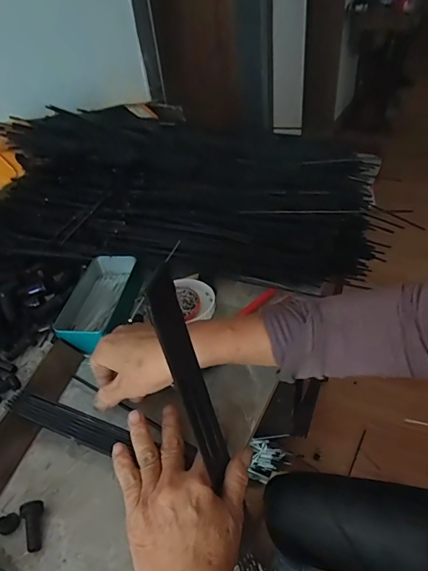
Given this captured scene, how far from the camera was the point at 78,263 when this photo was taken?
62.0 centimetres

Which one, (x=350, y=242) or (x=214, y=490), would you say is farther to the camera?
(x=350, y=242)

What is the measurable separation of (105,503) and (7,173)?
609mm

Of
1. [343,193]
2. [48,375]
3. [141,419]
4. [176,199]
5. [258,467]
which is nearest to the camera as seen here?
[141,419]

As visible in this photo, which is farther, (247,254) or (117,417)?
(247,254)

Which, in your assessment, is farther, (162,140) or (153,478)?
(162,140)

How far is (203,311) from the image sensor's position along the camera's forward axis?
0.524 m

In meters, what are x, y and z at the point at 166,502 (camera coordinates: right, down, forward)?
(-0.036, 0.164, 0.288)

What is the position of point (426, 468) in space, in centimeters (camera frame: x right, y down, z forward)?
(63.6, 54.7, 109.1)

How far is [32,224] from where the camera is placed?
26.00 inches

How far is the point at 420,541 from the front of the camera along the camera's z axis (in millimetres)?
431

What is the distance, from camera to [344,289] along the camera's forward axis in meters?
0.543

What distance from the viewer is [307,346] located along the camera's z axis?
0.336 m

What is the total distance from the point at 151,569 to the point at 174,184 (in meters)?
0.531

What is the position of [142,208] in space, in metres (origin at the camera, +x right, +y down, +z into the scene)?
(-0.106, -0.113, 0.653)

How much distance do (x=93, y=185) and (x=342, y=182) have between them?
0.399 metres

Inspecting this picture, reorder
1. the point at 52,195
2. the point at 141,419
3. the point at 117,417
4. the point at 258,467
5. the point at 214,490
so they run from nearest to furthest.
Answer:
the point at 214,490
the point at 141,419
the point at 117,417
the point at 52,195
the point at 258,467

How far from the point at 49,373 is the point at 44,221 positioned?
11.83 inches

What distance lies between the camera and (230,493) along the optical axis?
0.306 m

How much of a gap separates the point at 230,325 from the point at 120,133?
52.2cm

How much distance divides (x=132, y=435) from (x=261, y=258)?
0.310 metres

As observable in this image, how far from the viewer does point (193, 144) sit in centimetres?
71.6

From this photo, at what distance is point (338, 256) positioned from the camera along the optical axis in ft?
1.843
